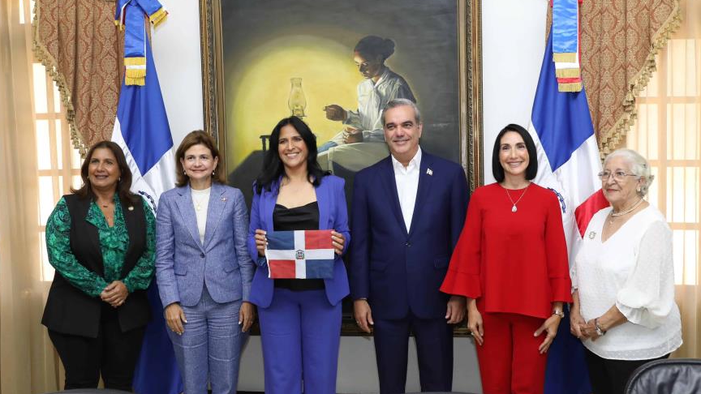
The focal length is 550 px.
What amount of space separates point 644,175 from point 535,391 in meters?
1.05

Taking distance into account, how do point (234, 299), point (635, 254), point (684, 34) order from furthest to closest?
point (684, 34) → point (234, 299) → point (635, 254)

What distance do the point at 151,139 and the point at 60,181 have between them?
0.73 meters

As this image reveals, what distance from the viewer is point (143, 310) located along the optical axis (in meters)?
2.79

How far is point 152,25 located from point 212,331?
2119 mm

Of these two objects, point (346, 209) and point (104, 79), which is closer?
point (346, 209)

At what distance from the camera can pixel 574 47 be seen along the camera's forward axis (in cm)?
300

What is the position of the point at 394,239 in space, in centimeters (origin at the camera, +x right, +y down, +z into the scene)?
(21, 20, 260)

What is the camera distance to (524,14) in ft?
10.9

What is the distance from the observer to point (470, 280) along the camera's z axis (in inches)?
97.7

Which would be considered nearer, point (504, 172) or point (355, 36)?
point (504, 172)

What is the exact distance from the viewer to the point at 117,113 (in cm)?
338

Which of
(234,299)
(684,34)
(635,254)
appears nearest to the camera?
(635,254)

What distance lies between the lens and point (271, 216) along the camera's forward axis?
2575 mm

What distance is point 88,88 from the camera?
3433 mm

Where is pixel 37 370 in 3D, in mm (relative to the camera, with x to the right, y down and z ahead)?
(-2025, 1127, 3548)

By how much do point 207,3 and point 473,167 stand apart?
6.50ft

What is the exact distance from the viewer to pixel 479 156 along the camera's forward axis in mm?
3324

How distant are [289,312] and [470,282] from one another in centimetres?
86

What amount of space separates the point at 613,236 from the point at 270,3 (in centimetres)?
245

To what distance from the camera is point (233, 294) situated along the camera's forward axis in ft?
8.64

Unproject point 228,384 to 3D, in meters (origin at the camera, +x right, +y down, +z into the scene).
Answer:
(-0.59, 0.91, 2.63)

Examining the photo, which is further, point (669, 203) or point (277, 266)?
point (669, 203)
